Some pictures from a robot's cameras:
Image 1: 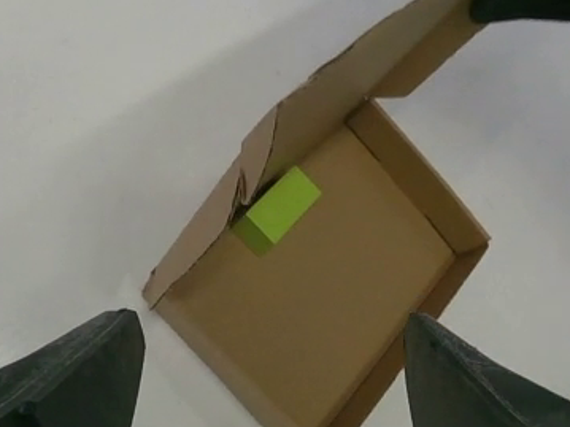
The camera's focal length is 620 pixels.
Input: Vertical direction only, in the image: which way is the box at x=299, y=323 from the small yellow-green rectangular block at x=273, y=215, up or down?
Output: down
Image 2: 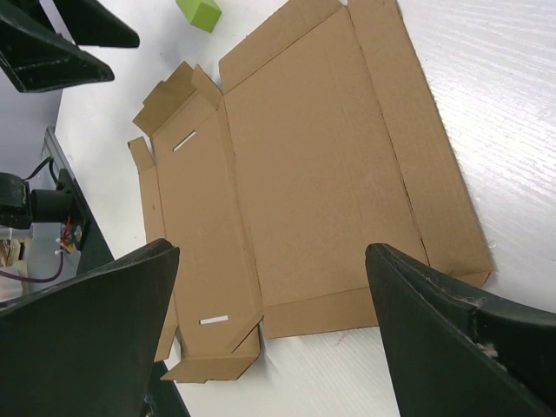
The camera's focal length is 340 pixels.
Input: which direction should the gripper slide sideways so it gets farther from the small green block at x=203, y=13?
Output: right
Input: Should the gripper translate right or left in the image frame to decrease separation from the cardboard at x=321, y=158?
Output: right
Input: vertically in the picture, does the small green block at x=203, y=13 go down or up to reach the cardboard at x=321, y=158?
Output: down
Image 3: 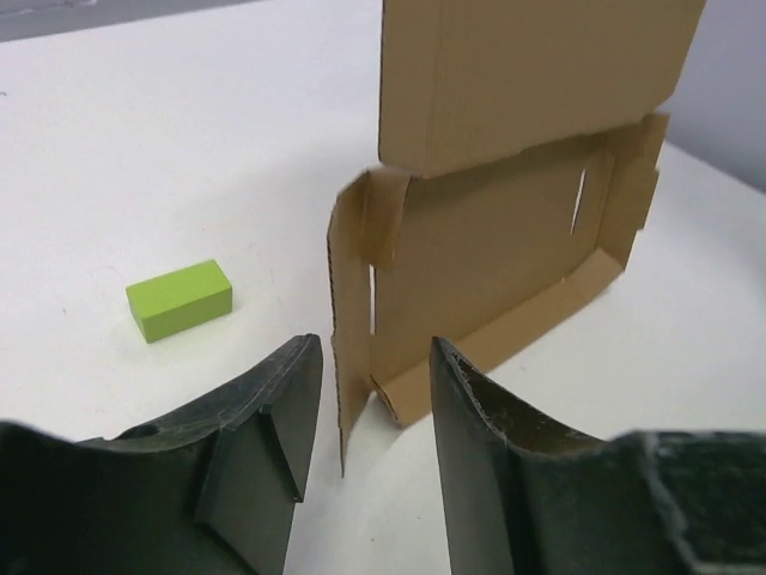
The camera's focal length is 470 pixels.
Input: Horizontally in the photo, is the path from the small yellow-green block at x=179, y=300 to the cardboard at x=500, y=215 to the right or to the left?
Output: right
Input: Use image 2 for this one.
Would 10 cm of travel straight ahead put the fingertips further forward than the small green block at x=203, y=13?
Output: Nope.
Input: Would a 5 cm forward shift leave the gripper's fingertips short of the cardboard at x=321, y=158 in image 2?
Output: Yep.
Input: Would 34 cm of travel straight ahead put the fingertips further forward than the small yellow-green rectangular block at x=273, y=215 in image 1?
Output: Yep.
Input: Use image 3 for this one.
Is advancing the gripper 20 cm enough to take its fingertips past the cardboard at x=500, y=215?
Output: Yep.
